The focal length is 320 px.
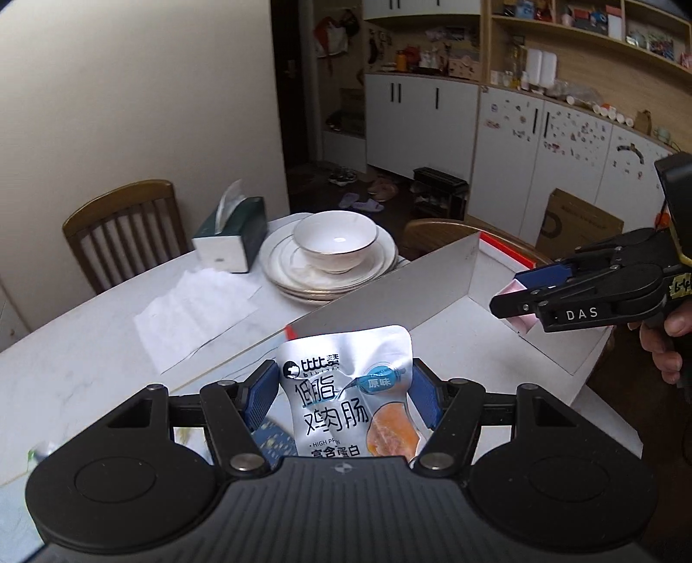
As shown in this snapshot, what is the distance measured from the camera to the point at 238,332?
416 mm

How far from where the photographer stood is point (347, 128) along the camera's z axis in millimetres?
2619

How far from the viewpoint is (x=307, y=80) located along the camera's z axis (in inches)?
101.62

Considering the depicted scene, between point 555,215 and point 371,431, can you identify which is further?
point 555,215

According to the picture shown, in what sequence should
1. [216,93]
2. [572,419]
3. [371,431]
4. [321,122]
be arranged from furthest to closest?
1. [321,122]
2. [216,93]
3. [371,431]
4. [572,419]

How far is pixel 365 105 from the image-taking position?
2.31 metres

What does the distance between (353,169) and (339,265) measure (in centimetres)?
260.8

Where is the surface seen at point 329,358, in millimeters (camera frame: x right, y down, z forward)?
(-6, 32, 145)

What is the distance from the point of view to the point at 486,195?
185.1 centimetres

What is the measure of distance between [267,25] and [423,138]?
1.40 meters

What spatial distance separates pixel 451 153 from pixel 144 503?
2214 mm

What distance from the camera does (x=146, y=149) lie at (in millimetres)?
906

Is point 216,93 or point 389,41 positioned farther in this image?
point 389,41

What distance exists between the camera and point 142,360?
37.6 centimetres

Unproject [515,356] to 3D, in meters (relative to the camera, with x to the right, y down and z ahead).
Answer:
(0.220, 0.086, 0.362)

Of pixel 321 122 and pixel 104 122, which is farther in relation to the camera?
pixel 321 122

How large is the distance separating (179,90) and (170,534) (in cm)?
123.3

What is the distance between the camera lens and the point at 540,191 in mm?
1522

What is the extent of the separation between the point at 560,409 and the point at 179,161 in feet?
4.09

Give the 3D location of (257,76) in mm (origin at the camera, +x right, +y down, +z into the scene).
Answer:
(-325, -810, 1016)

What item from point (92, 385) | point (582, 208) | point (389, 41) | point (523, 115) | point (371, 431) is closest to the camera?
point (371, 431)

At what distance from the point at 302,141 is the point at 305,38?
1064 mm

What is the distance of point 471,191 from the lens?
1.93m
